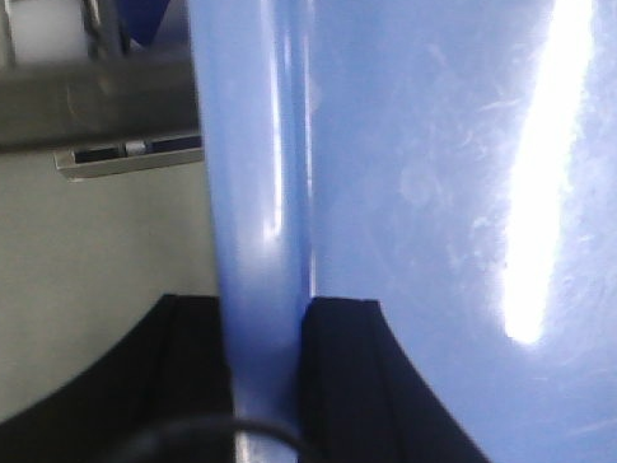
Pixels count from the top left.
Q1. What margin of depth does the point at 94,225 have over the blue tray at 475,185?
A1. 81.4 cm.

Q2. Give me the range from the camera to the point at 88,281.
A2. 99.4 cm.

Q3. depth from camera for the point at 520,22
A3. 16.4 cm.

